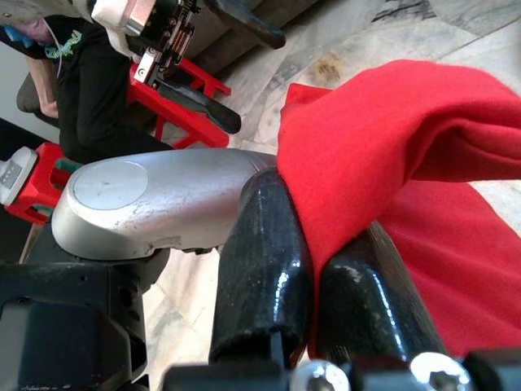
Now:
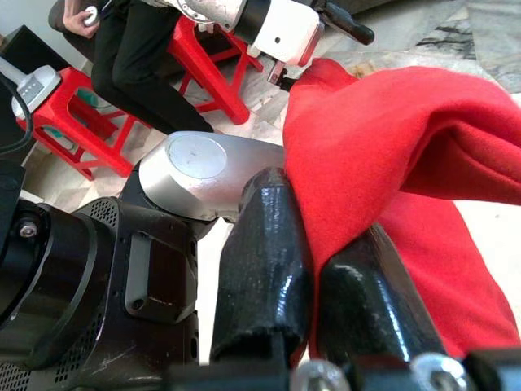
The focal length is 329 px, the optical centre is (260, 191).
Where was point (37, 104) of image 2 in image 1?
[20, 186]
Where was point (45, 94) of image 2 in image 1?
[25, 174]
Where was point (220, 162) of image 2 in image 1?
[140, 183]
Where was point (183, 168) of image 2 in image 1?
[93, 202]
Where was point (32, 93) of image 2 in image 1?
[12, 177]
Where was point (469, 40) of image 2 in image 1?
[423, 0]
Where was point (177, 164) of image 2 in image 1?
[85, 200]
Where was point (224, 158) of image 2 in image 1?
[145, 177]
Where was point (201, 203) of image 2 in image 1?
[125, 238]
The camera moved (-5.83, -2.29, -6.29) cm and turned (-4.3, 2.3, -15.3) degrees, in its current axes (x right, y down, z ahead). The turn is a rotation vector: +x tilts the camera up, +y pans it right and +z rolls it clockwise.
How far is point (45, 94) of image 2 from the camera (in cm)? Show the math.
Same point in image 1: (25, 174)
Lens distortion: small
Corrected for the turn = (25, 174) rotated by (4.3, -2.3, 15.3) degrees = (18, 82)
Disparity in x = 18 - 45 = -27 px
Pixels from centre = 18 - 260 = -242 px
Depth = (focal length * move right - pixels from centre * move ahead) / disparity = (329 * (-5.83) - (-242) * (-6.29)) / (-27) = (-1918.07 - 1522.18) / (-27) = -3440.25 / (-27) = 127.4 cm
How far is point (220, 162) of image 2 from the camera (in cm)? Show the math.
Same point in image 1: (140, 183)
Lens distortion: small
Corrected for the turn = (140, 183) rotated by (4.3, -2.3, 15.3) degrees = (134, 124)
Disparity in x = 134 - 220 = -86 px
Pixels from centre = 134 - 260 = -126 px
Depth = (focal length * move right - pixels from centre * move ahead) / disparity = (329 * (-5.83) - (-126) * (-6.29)) / (-86) = (-1918.07 - 792.54) / (-86) = -2710.61 / (-86) = 31.5 cm
